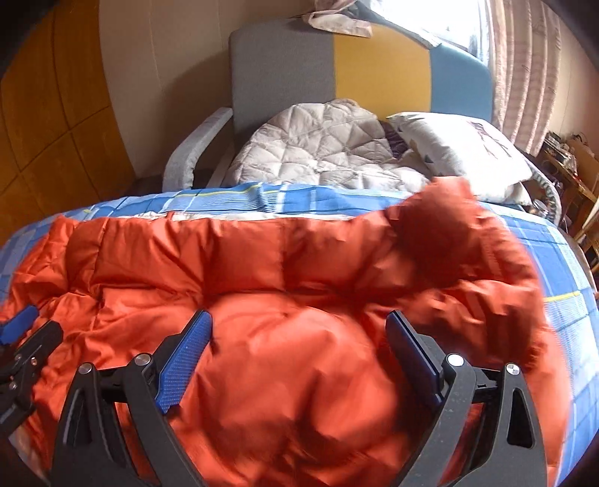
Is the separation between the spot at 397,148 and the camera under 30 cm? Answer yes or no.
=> No
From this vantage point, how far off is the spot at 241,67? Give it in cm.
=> Measured from the camera, the spot at 241,67 is 60.0 cm away.
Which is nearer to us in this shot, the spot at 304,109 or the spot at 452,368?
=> Comparing how far the spot at 304,109 and the spot at 452,368 are from the camera, the nearer is the spot at 452,368.
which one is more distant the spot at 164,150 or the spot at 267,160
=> In terms of distance to the camera, between the spot at 164,150 and the spot at 267,160 the larger belongs to the spot at 164,150.
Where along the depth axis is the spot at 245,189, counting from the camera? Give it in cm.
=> The camera depth at the spot at 245,189 is 29.4 cm.
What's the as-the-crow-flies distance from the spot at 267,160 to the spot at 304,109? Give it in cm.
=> The straight-line distance between the spot at 267,160 and the spot at 304,109 is 20.3 cm.
